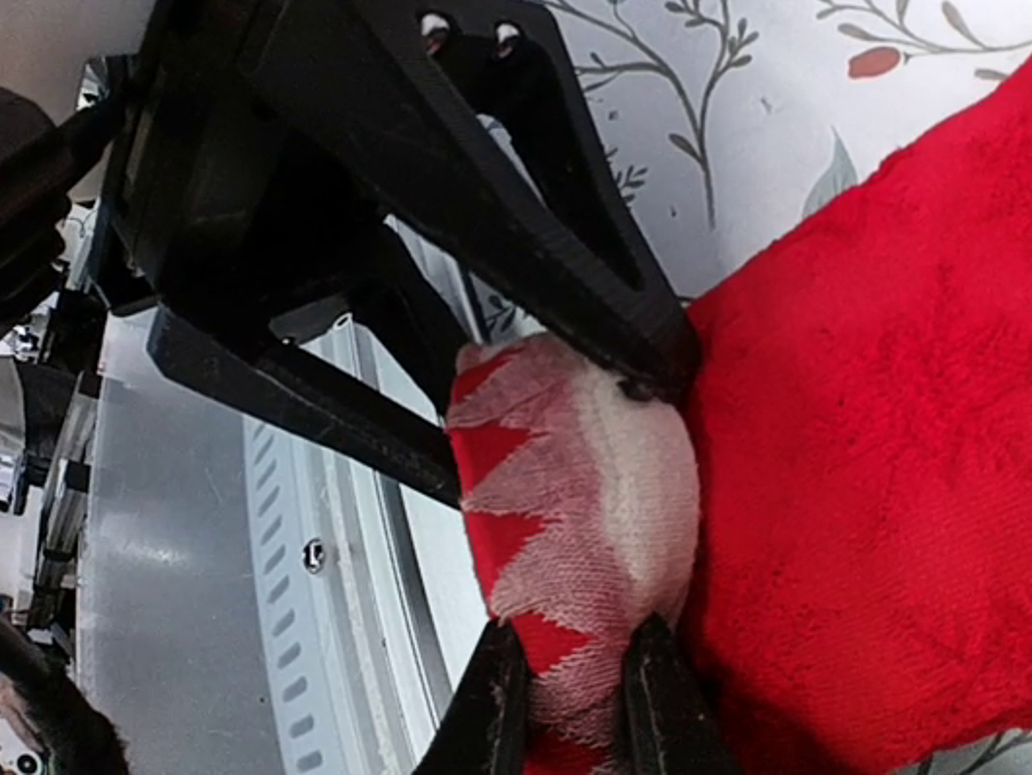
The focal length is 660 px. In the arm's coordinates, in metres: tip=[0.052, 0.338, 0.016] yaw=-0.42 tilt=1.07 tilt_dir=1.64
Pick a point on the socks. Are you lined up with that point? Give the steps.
Socks: at (935, 405)
Going straight down, the gripper lands at: (578, 642)
Gap right in the picture ≈ 0.056 m
Gap up in the picture ≈ 0.026 m
Picture right, in the arm's axes = (cos(yaw), sin(yaw)) = (cos(-0.42), sin(-0.42)) = (0.913, -0.408)
Picture up, in the arm's axes = (-sin(yaw), cos(yaw)) = (0.408, 0.913)
Move = gap right × picture right + gap up × picture up = 0.056 × (0.913, -0.408) + 0.026 × (0.408, 0.913) = (0.062, 0.001) m
Target = tip + move = (0.052, 0.338) + (0.062, 0.001) = (0.114, 0.339) m
Distance to move = √(0.062² + 0.001²) = 0.062 m
Lined up (within 0.02 m)? 0.062 ≥ 0.02, so no
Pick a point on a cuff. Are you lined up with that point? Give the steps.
Cuff: at (596, 503)
Going straight down, the gripper lands at: (578, 642)
Gap right in the picture ≈ 0.014 m
Gap up in the picture ≈ 0.020 m
Picture right, in the arm's axes = (cos(yaw), sin(yaw)) = (cos(-0.42), sin(-0.42)) = (0.913, -0.408)
Picture up, in the arm's axes = (-sin(yaw), cos(yaw)) = (0.408, 0.913)
Move = gap right × picture right + gap up × picture up = 0.014 × (0.913, -0.408) + 0.020 × (0.408, 0.913) = (0.021, 0.013) m
Target = tip + move = (0.052, 0.338) + (0.021, 0.013) = (0.073, 0.351) m
Distance to move = √(0.021² + 0.013²) = 0.025 m
Lined up (within 0.02 m)? 0.025 ≥ 0.02, so no
